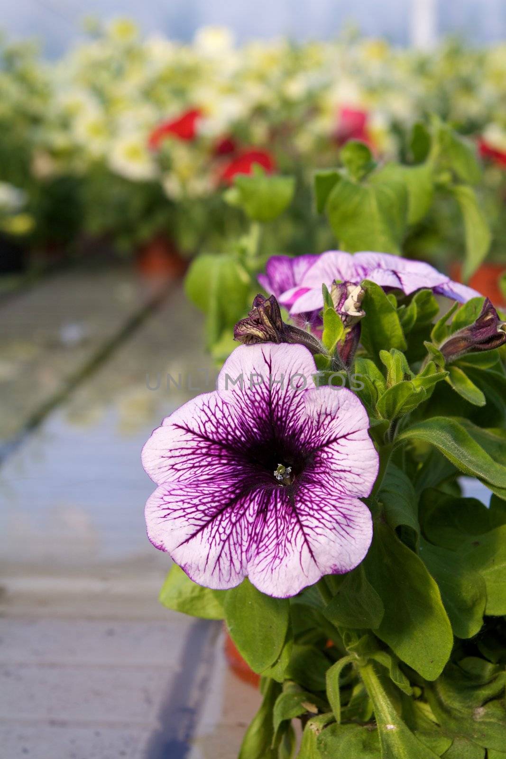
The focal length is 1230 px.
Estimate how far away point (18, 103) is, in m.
1.866
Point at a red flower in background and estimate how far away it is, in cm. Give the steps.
Location: (246, 164)
Edge pixels: (219, 174), (271, 155)
Apparent size = √((271 - 219)² + (174 - 155)²) = 55 px
True size ≈ 6.1 cm
Depth = focal length × true size / apparent size = 1230 × 6.1 / 55 = 136.4 cm
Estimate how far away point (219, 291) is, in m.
0.498
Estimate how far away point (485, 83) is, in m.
1.897
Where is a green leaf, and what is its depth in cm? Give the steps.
Location: (408, 604)
Edge pixels: (378, 522), (436, 677)
Apparent size = √((436 - 378)² + (677 - 522)²) = 165 px
True size ≈ 4.9 cm
Depth = focal length × true size / apparent size = 1230 × 4.9 / 165 = 36.5 cm
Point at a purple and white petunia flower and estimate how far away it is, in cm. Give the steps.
Location: (262, 475)
Edge pixels: (224, 587), (308, 352)
Apparent size = √((308 - 224)² + (587 - 352)²) = 250 px
True size ≈ 7.1 cm
Depth = focal length × true size / apparent size = 1230 × 7.1 / 250 = 34.9 cm
